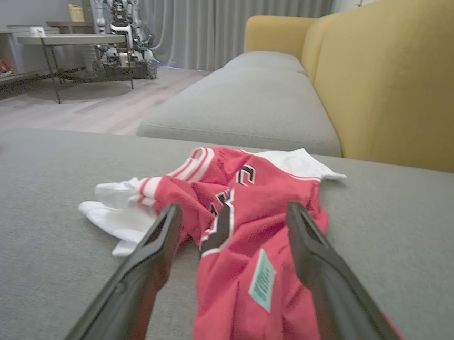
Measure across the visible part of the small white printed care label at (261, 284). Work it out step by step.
Actual size ~ 3.1 cm
Endpoints: (258, 303), (266, 255)
Size in the image = sqrt((266 - 258)**2 + (303 - 255)**2) = 49 px
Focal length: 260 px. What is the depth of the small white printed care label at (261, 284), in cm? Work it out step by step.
Depth = focal length * actual size / size in the image = 260 * 3.1 / 49 = 16.4 cm
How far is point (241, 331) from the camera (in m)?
0.147
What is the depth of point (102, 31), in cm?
263.7
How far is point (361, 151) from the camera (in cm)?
61.4
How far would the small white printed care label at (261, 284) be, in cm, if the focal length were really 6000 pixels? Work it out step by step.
Depth = focal length * actual size / size in the image = 6000 * 3.1 / 49 = 379.6 cm
